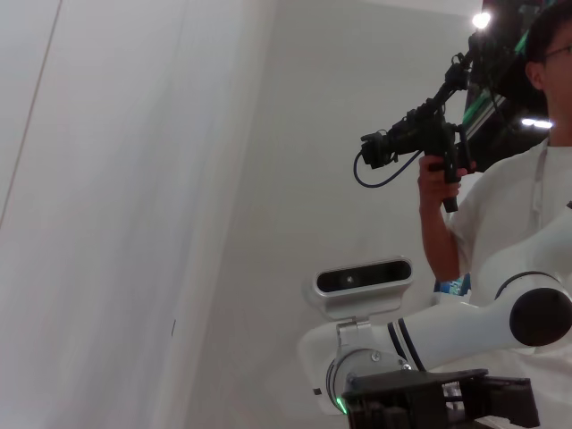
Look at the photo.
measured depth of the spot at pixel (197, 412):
1.67 m
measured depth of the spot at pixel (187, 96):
1.12 m
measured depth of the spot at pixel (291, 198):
1.74 m
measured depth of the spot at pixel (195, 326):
1.55 m
